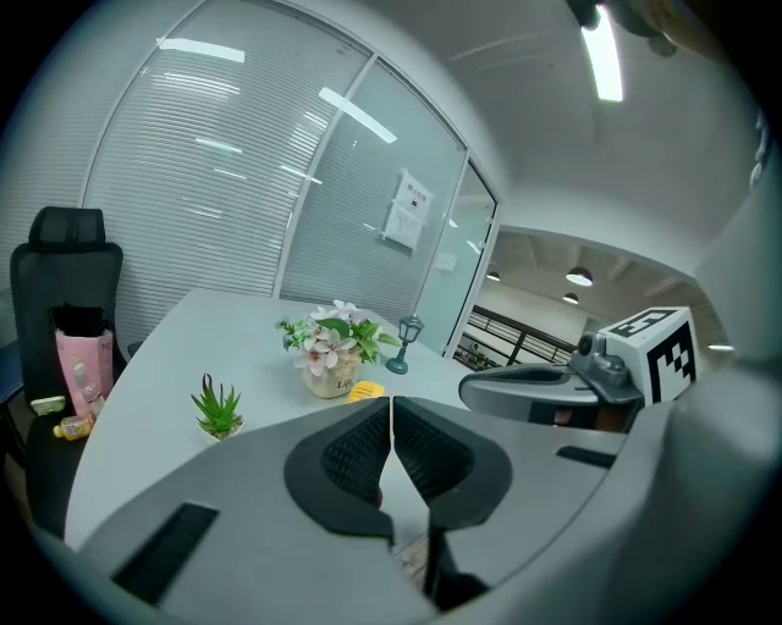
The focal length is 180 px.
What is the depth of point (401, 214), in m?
1.143
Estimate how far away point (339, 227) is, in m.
0.947
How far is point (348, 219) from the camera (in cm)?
96.2
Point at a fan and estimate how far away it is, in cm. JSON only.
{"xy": [365, 392], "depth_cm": 21.0}
